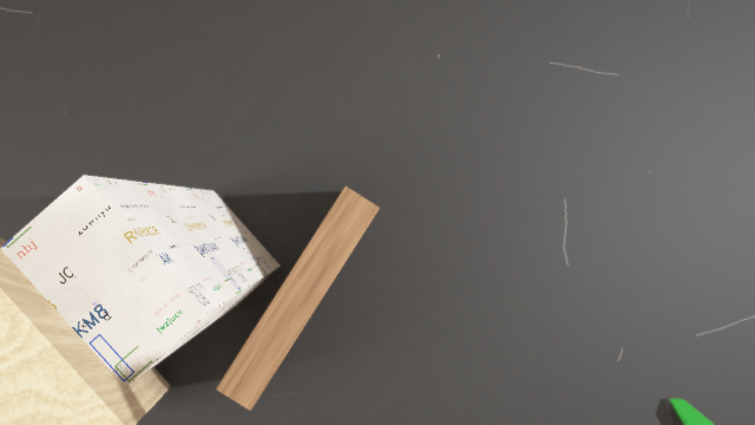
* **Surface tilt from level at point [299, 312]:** 0°
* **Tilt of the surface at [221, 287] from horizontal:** 90°
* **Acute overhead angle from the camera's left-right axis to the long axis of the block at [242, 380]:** 57°
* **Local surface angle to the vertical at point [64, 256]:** 90°
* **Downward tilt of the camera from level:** 89°
